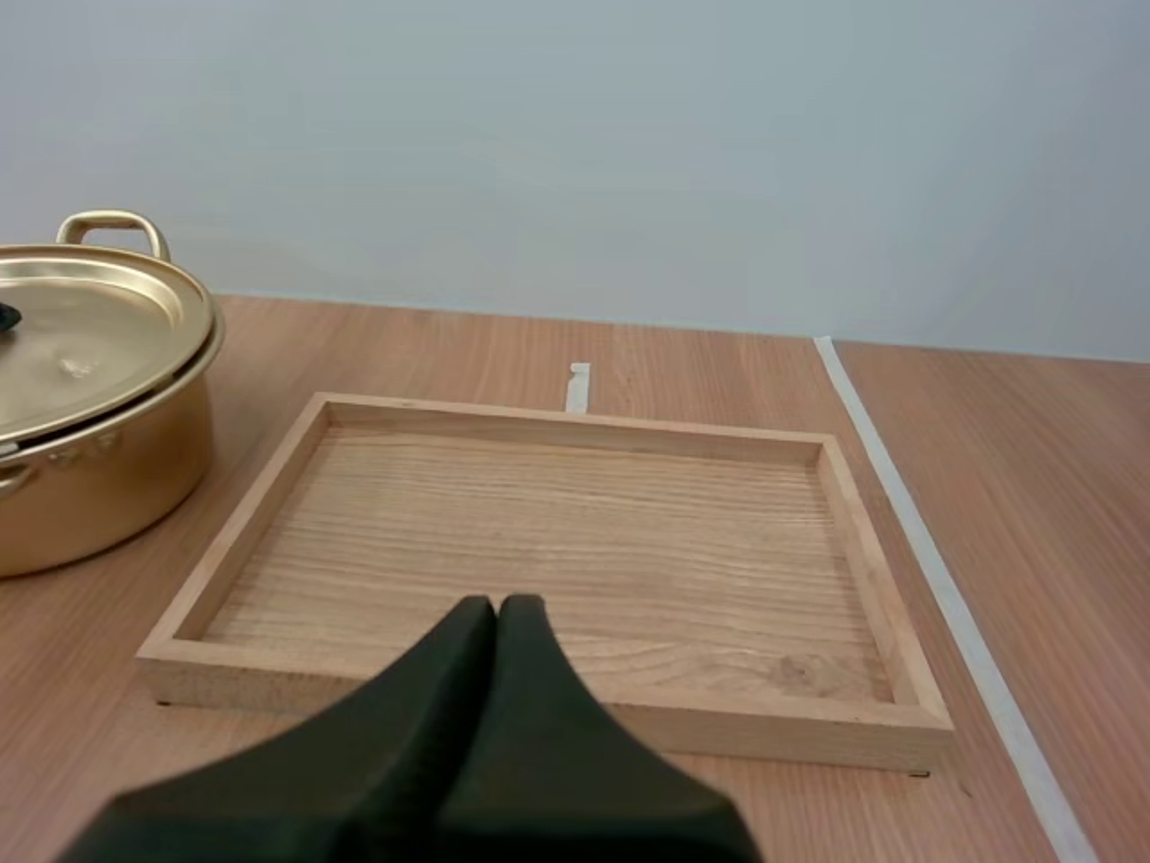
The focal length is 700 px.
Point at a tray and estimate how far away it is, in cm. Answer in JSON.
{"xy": [705, 561], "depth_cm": 29.2}
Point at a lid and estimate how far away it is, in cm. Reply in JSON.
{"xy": [114, 315], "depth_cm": 30.4}
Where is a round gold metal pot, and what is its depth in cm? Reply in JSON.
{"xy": [90, 484], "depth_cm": 26.0}
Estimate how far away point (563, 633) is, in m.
0.26
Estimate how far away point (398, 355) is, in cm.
43.2
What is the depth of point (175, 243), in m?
0.46
